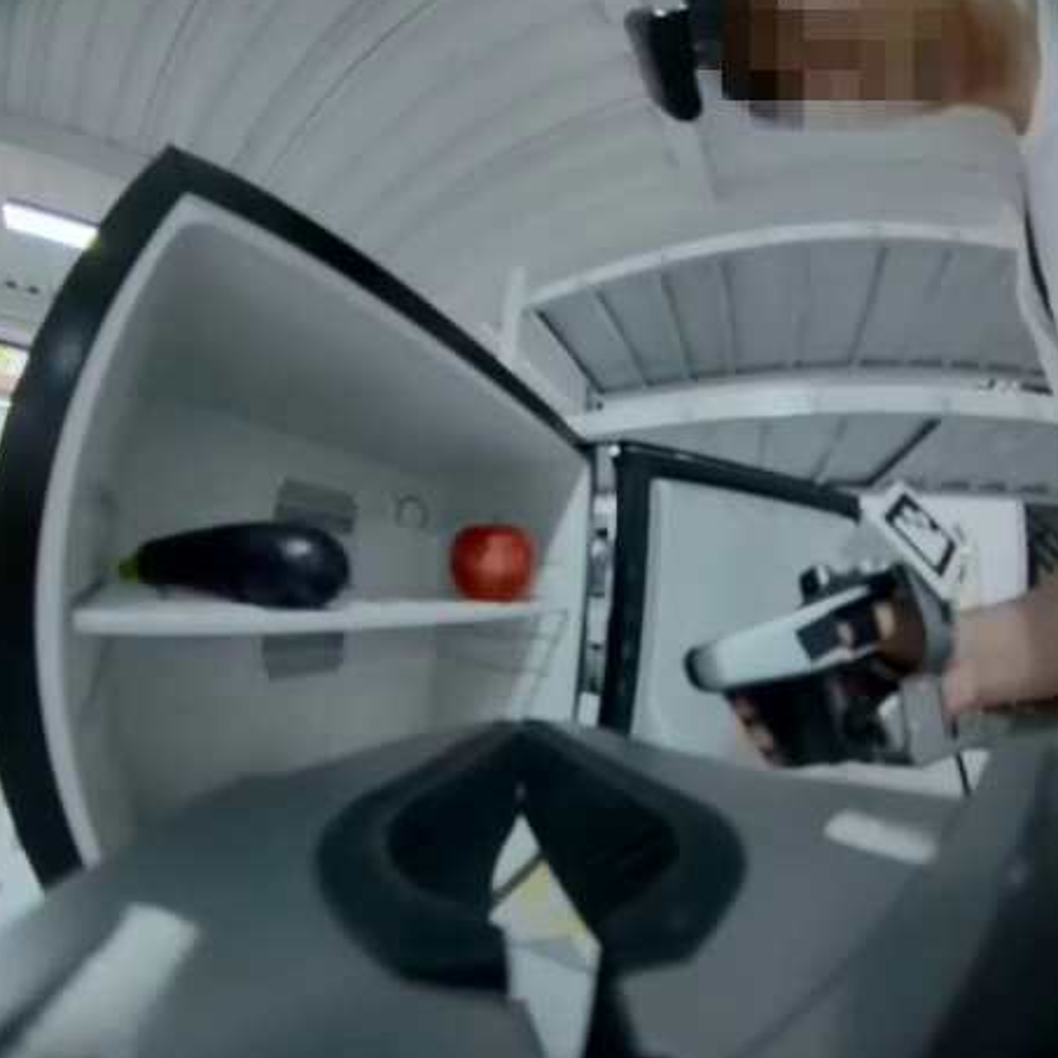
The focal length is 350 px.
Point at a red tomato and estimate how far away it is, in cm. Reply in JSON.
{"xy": [493, 564], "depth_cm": 28.8}
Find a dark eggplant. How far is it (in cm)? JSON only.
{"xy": [244, 564], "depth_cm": 13.8}
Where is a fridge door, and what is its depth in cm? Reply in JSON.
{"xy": [767, 578], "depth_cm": 36.5}
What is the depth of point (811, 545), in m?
0.377
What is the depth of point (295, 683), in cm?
30.2
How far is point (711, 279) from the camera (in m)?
0.683
